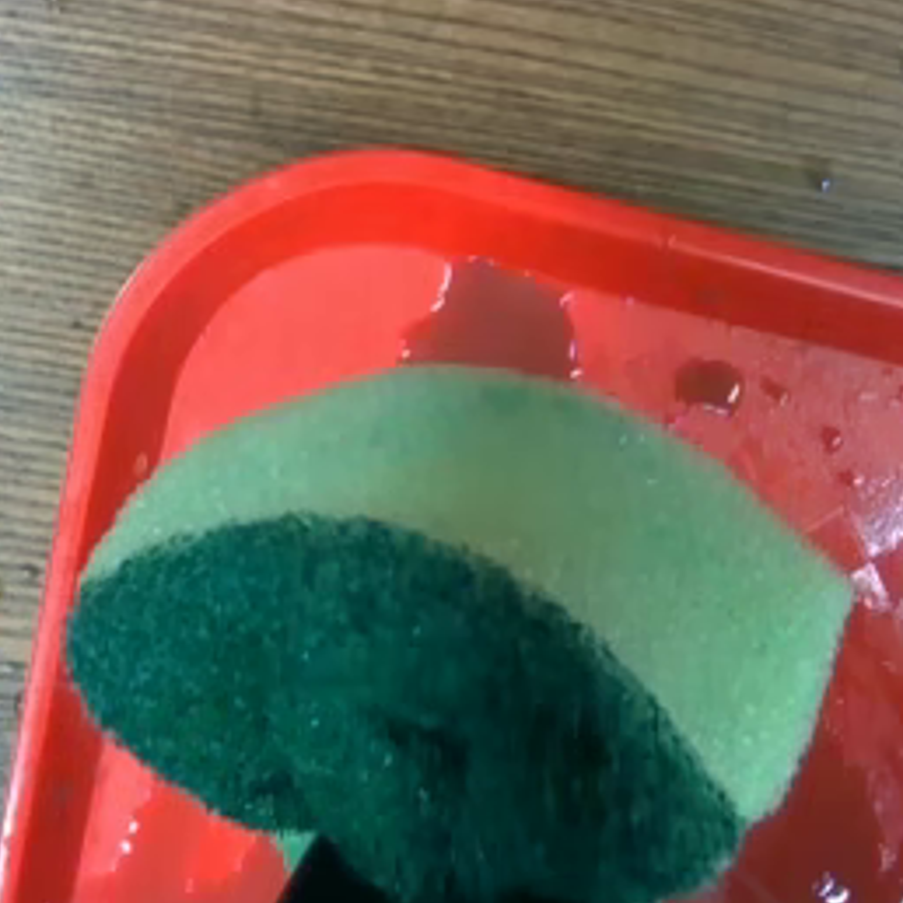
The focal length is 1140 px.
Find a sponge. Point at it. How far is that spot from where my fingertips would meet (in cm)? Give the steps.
Where the fingertips would meet: at (445, 842), depth ≈ 9.5 cm
Sponge: at (456, 628), depth ≈ 7.1 cm
Forward = object depth − fingertip depth = 7.1 − 9.5 = -2.4 cm
Right of the fingertips ≈ 0.1 cm
Down from the fingertips ≈ -2.2 cm
Distance = √(forward² + right² + down²) = √((-2.4)² + 0.1² + (-2.2)²) = 3.3 cm
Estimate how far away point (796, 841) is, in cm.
23.8
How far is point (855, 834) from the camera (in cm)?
24.1
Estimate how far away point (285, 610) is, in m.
0.074
